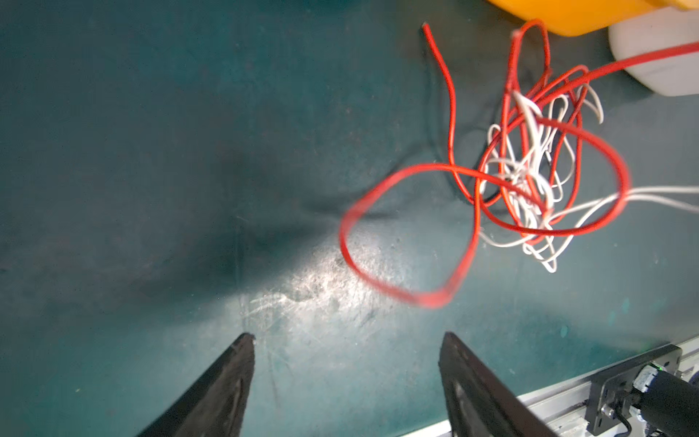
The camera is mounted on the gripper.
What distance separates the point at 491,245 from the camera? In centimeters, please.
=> Estimated at 19.2 cm.
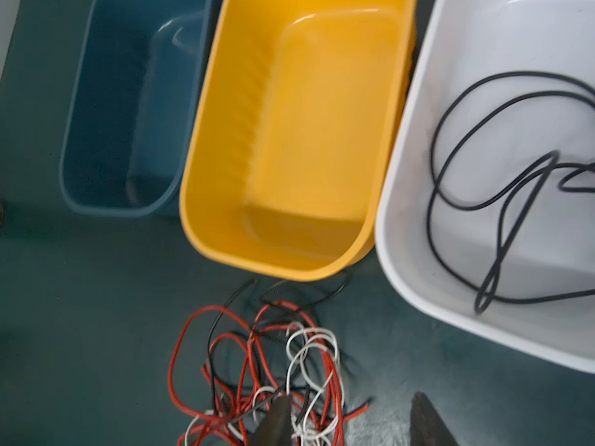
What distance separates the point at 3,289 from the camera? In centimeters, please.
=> Estimated at 49.1 cm.
